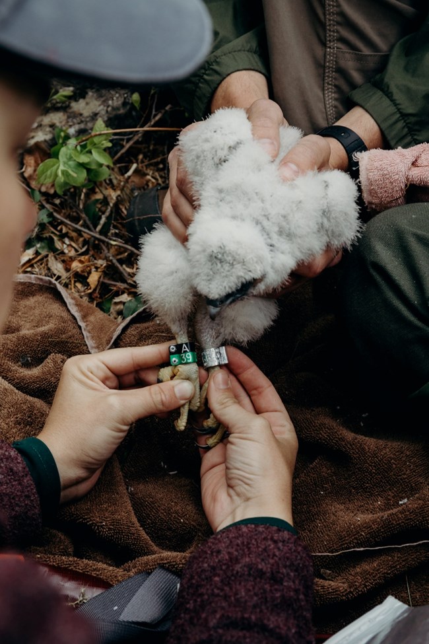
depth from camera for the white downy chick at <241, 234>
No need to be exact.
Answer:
644 millimetres
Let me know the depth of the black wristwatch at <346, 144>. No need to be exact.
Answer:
826 millimetres
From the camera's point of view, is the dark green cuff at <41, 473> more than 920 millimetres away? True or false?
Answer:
False
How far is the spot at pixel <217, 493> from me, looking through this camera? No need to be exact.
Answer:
736 millimetres
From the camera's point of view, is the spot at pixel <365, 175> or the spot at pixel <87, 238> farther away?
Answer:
The spot at pixel <87, 238>
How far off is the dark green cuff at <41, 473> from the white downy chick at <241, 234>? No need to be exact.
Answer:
272 millimetres
